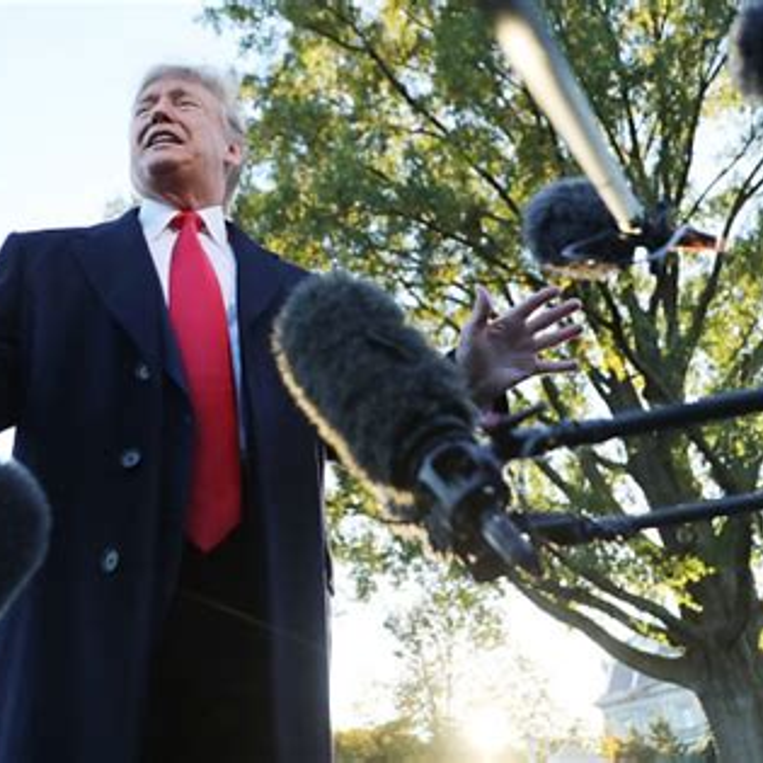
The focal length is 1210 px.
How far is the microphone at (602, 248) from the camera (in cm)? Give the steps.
Opposite edges: (553, 181), (712, 250)
Physical size across the line of sight ~ 33.3 cm
Size in the image = sqrt((712 - 553)**2 + (250 - 181)**2) = 173 px
Depth = focal length * physical size / size in the image = 1210 * 33.3 / 173 = 232.9 cm
